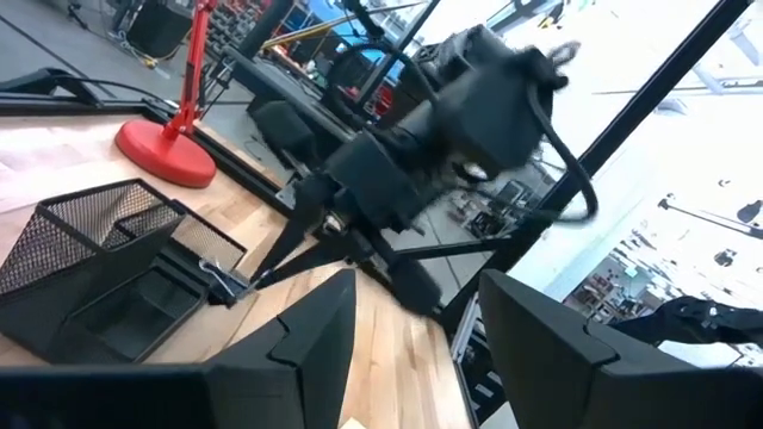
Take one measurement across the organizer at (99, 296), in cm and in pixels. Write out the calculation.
Actual size: about 14.5 cm
Opposite edges: (26, 227), (180, 324)
Size in pixels = sqrt((180 - 26)^2 + (324 - 227)^2) = 182 px
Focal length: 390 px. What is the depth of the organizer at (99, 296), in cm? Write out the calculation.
Distance from the camera = focal length * actual size / size in pixels = 390 * 14.5 / 182 = 31.1 cm
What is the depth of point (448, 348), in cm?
75.7
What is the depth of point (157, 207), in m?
0.399
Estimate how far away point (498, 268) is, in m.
0.817
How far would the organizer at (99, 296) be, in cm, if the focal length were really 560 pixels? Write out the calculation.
Distance from the camera = focal length * actual size / size in pixels = 560 * 14.5 / 182 = 44.6 cm
